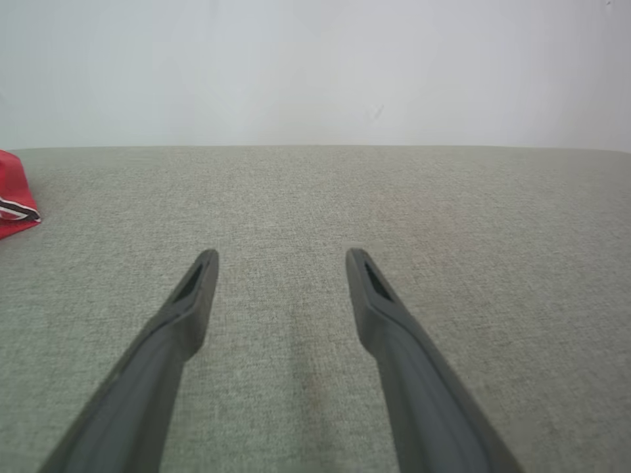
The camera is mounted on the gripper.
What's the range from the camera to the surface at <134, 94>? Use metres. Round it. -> 0.44 metres
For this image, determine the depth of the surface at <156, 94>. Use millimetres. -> 446 millimetres
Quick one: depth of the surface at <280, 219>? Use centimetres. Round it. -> 22 centimetres
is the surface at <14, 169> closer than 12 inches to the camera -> yep
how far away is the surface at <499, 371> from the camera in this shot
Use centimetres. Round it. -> 16 centimetres
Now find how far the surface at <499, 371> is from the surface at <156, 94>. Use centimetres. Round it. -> 51 centimetres
